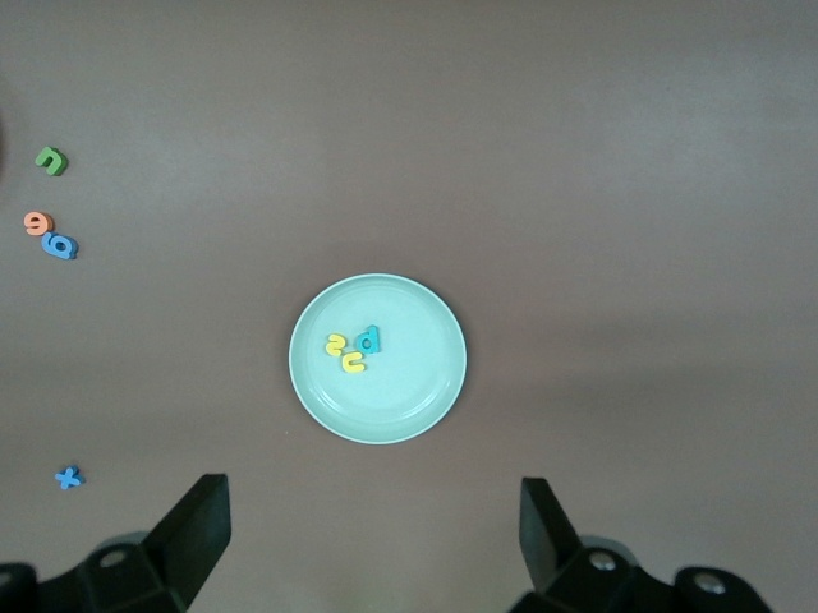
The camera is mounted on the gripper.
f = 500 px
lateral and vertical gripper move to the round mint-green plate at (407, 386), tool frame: right 0.9 cm, down 8.0 cm
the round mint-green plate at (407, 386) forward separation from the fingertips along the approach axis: 41.1 cm
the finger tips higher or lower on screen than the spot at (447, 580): higher
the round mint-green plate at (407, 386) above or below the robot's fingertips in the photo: above
